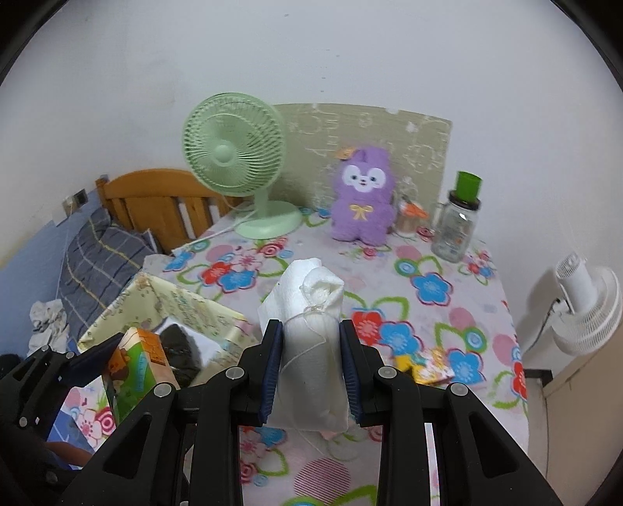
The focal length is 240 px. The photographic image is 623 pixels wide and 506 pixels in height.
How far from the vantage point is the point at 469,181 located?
1.158ft

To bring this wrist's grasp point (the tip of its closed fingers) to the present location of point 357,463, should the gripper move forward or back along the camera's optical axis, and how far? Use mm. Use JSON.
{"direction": "forward", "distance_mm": 62}

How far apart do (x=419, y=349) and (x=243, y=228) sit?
45.0cm

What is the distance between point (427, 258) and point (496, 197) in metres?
0.272

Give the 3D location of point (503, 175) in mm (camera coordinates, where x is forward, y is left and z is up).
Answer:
(412, -473, 223)

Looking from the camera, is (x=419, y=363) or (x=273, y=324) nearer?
(x=273, y=324)

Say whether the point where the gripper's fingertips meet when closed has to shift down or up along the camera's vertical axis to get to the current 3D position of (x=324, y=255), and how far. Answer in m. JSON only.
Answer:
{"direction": "up", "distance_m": 0.059}

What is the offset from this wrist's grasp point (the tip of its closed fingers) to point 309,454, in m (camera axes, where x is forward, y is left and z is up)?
(0.075, 0.001, -0.169)

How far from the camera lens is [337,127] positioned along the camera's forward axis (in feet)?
1.635

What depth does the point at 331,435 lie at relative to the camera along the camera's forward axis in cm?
22.1

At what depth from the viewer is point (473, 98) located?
1.104 feet

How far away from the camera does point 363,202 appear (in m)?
0.469

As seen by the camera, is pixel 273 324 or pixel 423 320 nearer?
pixel 273 324

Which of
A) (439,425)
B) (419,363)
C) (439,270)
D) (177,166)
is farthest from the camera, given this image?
(177,166)

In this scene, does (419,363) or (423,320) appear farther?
(423,320)

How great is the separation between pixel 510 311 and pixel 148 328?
100.8 cm

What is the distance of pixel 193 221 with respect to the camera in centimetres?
79.7

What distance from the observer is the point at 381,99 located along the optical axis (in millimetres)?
422

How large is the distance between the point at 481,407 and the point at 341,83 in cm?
59.4

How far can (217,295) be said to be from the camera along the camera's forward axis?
399mm

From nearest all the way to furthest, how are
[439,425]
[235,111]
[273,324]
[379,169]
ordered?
[439,425] → [273,324] → [235,111] → [379,169]

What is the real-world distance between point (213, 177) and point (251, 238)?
0.168 m

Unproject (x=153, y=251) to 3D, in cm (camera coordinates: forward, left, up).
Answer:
(87.4, 67.0, 6.7)

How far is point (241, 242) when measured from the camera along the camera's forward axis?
527 millimetres

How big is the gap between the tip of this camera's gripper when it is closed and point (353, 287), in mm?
289

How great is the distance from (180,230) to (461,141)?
98.5 cm

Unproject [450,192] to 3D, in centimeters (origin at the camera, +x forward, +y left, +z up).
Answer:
(40.3, -28.0, 14.9)
